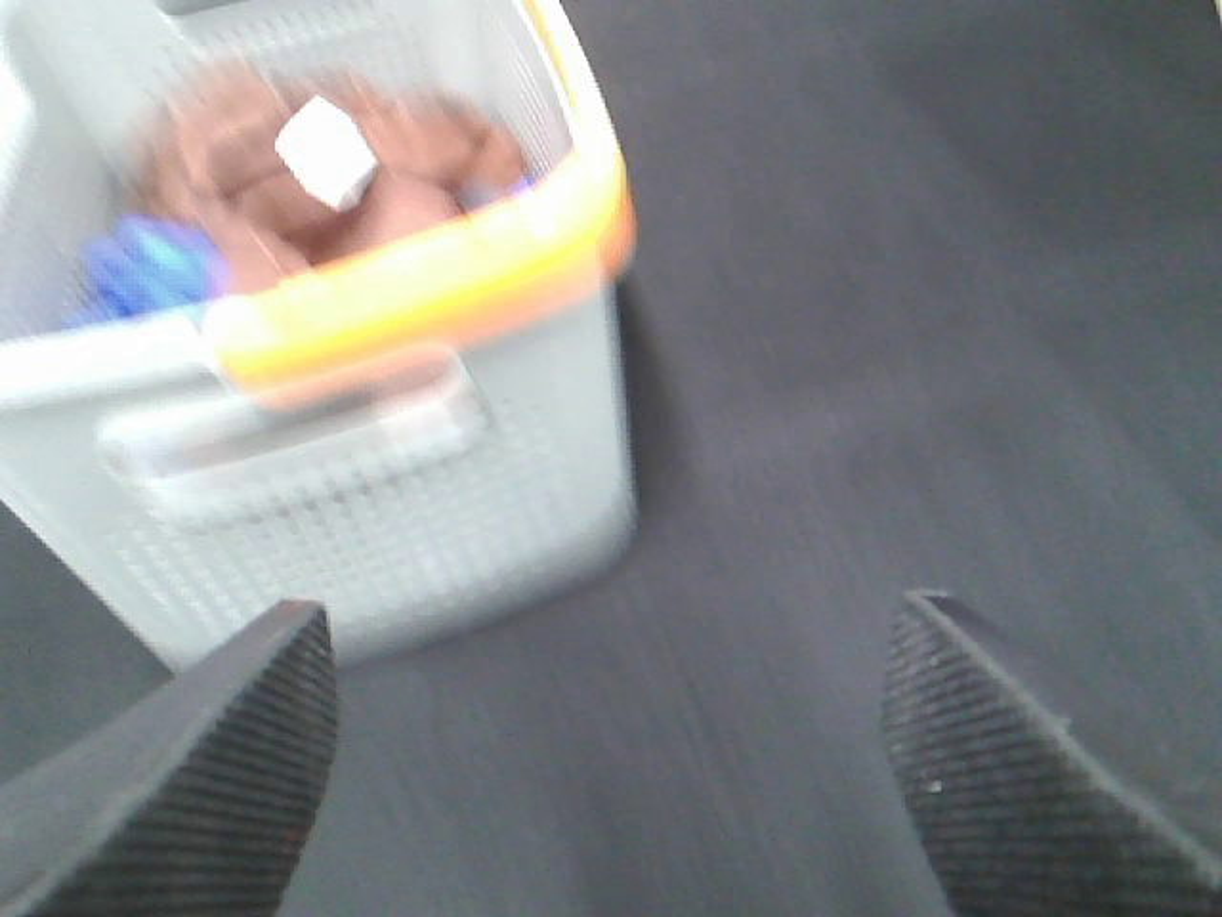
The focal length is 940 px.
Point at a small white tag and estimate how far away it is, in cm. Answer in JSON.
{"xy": [325, 151], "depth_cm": 45.5}
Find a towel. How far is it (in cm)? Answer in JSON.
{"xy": [249, 174], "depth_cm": 47.2}
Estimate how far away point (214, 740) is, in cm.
8.7
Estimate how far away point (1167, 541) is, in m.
0.415
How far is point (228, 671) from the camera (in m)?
0.096
